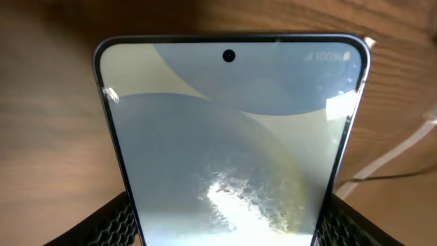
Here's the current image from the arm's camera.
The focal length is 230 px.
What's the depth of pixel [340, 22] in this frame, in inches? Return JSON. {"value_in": 5.8}
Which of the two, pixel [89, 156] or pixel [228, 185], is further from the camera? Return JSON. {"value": "pixel [89, 156]"}
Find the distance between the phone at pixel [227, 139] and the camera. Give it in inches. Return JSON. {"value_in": 2.9}
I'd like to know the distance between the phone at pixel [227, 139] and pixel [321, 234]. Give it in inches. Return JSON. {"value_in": 1.9}
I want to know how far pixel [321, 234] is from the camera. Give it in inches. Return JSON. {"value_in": 3.1}
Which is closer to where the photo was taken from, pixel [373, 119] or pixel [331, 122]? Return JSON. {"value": "pixel [331, 122]"}
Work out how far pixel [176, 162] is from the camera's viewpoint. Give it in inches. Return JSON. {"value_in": 3.1}
